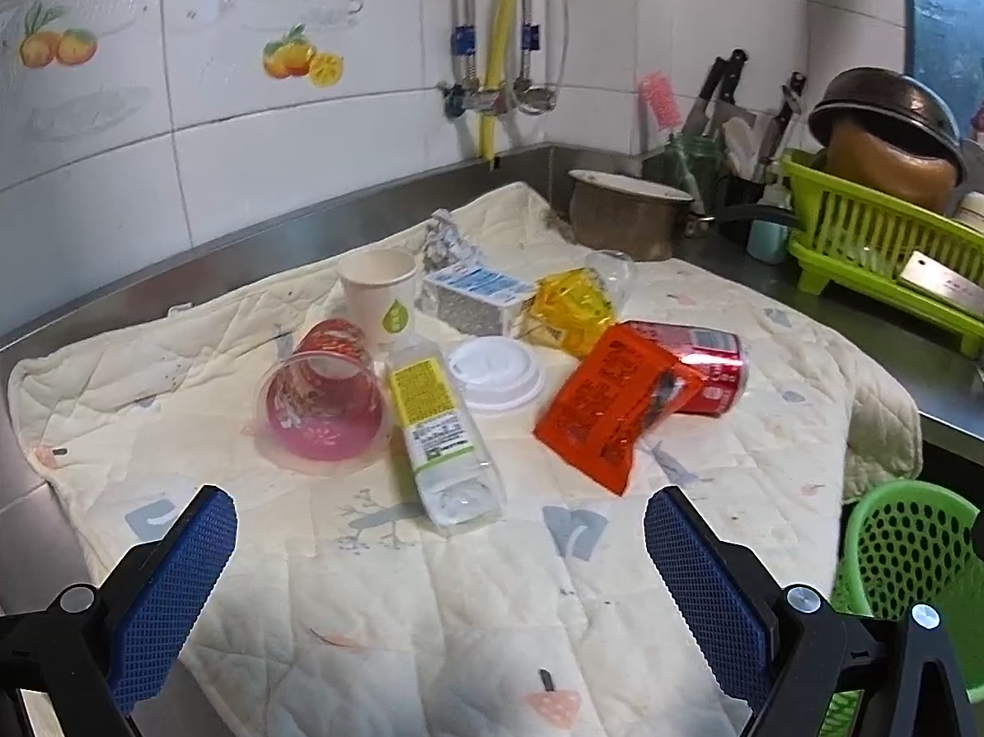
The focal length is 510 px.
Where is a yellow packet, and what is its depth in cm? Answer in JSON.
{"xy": [569, 315], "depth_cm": 43.3}
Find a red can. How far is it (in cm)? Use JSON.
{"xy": [712, 352], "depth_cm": 33.9}
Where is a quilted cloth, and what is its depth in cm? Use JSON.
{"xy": [501, 702], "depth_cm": 19.5}
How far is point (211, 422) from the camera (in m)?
0.368
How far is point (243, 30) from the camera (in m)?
0.363
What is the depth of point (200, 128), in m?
0.373
